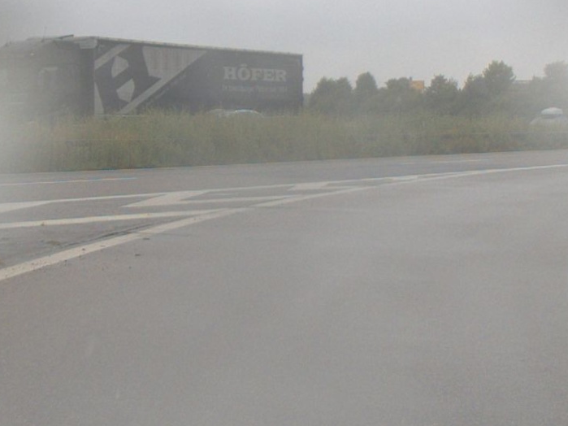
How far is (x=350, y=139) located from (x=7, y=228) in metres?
29.1

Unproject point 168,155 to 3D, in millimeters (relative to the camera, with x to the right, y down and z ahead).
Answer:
(-3181, -1501, 36142)

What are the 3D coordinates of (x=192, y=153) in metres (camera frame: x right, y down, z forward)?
(-2.60, -1.61, 36.92)

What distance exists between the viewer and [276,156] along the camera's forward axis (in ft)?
132

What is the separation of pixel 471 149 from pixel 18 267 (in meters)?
41.2

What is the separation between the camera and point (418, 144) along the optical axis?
4886 centimetres

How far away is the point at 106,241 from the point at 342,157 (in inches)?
1167

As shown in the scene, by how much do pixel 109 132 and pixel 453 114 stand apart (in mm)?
22933

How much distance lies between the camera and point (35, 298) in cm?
1020

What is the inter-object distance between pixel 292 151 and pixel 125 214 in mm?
23737

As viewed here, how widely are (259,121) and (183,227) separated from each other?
25.2m

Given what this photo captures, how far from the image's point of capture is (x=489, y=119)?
55841mm

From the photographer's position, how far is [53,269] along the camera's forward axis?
1194 cm

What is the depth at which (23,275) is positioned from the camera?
11.5 metres

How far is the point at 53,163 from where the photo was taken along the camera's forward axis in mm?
32691

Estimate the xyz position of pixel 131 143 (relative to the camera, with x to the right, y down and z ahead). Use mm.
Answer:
(-4114, -1792, 35209)

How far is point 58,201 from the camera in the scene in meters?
20.7

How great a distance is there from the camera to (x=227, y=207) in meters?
19.8
